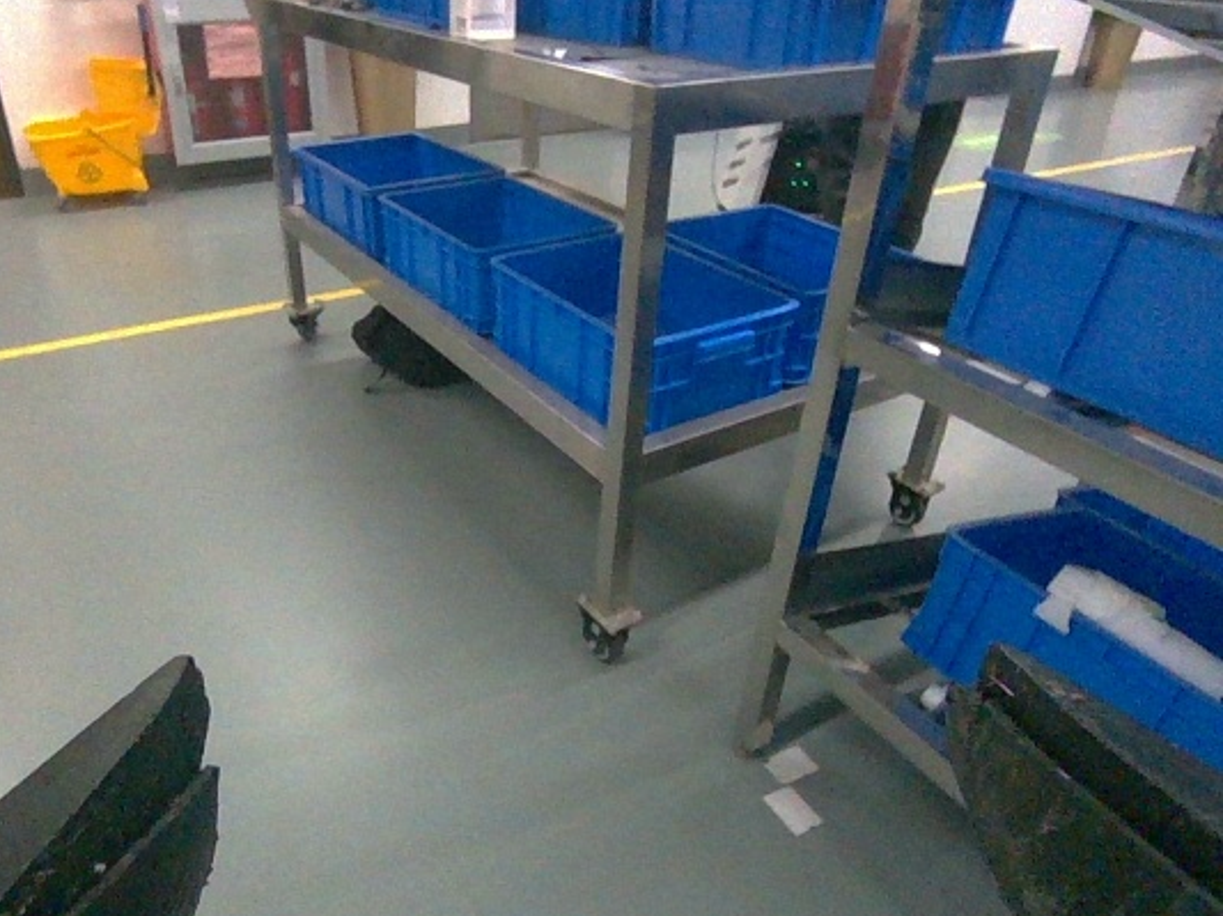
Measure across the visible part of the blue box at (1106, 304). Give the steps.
Real span ≈ 17.7 cm
Endpoints: (1083, 398), (1133, 200)
Apparent span = sqrt((1133 - 1083)^2 + (398 - 200)^2) = 204 px
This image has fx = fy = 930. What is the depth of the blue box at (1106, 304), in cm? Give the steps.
Depth = focal length * real span / apparent span = 930 * 17.7 / 204 = 80.7 cm
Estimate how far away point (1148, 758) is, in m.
0.078
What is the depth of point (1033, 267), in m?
0.873
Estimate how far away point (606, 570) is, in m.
1.437
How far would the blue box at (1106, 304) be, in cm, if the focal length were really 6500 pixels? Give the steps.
Depth = focal length * real span / apparent span = 6500 * 17.7 / 204 = 564.0 cm
